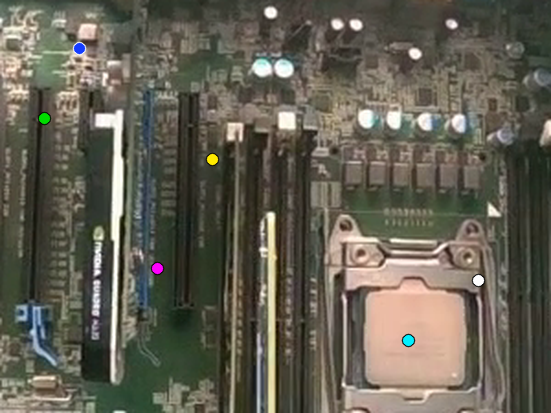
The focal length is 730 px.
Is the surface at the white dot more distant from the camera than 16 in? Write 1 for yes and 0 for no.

0

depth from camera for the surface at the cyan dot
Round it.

It's about 12 in away.

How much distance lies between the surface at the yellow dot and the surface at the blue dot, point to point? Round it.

Estimated: 3 in.

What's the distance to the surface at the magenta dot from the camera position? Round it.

Approximately 12 in.

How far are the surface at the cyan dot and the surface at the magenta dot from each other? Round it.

It's about 4 in.

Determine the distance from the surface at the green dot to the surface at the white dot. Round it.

Looks like 8 in.

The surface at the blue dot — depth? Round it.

Its depth is about 12 in.

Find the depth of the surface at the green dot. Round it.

About 12 in from the camera.

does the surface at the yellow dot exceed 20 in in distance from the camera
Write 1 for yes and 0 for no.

0

